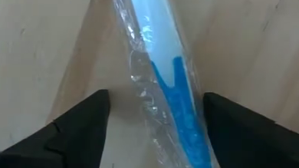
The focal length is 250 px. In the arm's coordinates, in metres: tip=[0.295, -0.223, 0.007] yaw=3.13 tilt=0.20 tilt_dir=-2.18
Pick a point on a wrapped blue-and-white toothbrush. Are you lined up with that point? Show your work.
Wrapped blue-and-white toothbrush: at (159, 64)
Where the gripper would land: (156, 101)
Error right in the image ≈ -0.003 m
Error up in the image ≈ 0.021 m
Image right, in the arm's axes = (cos(yaw), sin(yaw)) = (cos(3.13), sin(3.13)) = (-1.000, 0.012)
Image up, in the arm's axes = (-sin(yaw), cos(yaw)) = (-0.012, -1.000)
Move = error right × image right + error up × image up = -0.003 × (-1.000, 0.012) + 0.021 × (-0.012, -1.000) = (0.003, -0.021) m
New position = tip + move = (0.295, -0.223) + (0.003, -0.021) = (0.298, -0.244) m
Distance to move = √(0.003² + (-0.021)²) = 0.021 m
Lined up (within 0.02 m)? 0.021 ≥ 0.02, so no
